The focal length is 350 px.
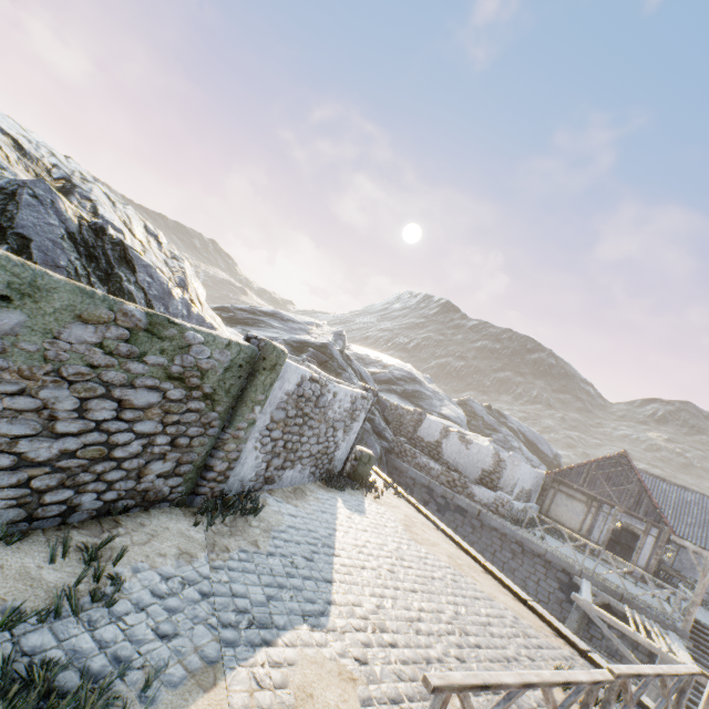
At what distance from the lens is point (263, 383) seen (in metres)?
6.63

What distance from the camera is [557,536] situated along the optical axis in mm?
19453

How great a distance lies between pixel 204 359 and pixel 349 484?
7673mm

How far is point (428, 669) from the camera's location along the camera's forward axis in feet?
16.4

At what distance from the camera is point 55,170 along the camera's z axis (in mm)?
11148

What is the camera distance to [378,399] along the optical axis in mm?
23609

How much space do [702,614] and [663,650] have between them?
11008 millimetres

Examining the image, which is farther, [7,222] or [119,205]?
[119,205]

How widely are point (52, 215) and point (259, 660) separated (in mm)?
7459

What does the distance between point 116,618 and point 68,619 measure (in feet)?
1.39

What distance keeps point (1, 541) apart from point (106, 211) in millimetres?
10290

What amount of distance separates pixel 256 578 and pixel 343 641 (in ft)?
4.87

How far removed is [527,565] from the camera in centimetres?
1622

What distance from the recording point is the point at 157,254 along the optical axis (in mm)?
13438

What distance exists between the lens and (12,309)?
338cm

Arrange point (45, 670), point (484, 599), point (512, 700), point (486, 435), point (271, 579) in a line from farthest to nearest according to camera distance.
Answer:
point (486, 435), point (484, 599), point (271, 579), point (512, 700), point (45, 670)

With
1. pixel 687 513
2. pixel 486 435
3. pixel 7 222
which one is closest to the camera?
pixel 7 222

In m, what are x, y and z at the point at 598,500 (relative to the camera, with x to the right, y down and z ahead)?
(13.98, 8.33, 20.28)

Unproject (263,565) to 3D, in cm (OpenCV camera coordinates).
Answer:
(-144, 332, 557)

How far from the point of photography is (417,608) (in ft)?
20.9

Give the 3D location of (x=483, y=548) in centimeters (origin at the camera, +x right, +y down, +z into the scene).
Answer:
(628, 946, 1725)

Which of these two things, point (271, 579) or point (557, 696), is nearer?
point (271, 579)
